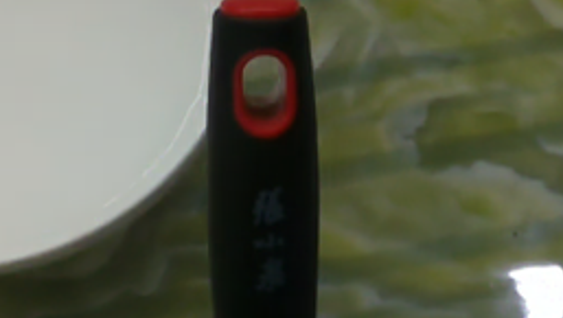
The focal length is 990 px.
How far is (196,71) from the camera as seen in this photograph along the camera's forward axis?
0.360 metres

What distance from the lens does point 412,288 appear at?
0.397 meters

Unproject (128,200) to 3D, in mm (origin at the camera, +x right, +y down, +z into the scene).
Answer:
(-49, 13, 314)

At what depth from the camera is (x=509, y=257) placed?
40.3cm

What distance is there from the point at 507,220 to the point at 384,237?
2.03 inches

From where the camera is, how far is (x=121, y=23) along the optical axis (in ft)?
1.259

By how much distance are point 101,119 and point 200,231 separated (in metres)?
0.060

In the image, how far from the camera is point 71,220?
356mm

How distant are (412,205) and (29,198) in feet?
0.497

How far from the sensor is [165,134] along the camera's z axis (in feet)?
1.177

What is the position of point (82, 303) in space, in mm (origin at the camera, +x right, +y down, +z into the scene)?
(-77, 56, 385)

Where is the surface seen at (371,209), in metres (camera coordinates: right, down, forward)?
(0.037, 0.020, 0.403)

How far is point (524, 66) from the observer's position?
422 millimetres

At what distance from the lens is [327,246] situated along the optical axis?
0.398 m

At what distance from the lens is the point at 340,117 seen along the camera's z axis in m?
0.410
